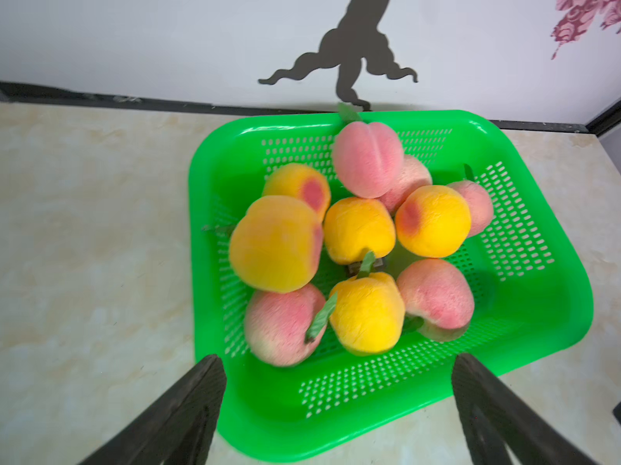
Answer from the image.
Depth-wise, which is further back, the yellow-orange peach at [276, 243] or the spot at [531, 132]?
spot at [531, 132]
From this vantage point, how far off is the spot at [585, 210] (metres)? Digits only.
0.411
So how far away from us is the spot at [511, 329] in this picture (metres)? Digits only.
0.255
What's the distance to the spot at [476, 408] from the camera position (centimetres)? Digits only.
7.4
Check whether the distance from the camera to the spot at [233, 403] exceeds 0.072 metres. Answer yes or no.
yes
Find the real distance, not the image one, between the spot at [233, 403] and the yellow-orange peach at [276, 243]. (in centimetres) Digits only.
10.1
